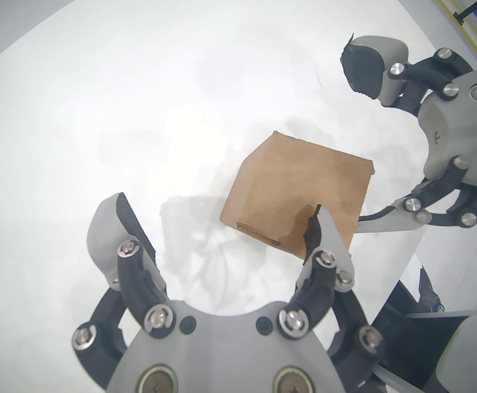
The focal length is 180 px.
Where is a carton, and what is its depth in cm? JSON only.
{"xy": [305, 178], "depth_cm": 12.8}
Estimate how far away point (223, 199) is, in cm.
20.8
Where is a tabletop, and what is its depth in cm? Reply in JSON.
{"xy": [112, 92], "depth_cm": 19.2}
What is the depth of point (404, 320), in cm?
50.5
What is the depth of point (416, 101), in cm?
11.4
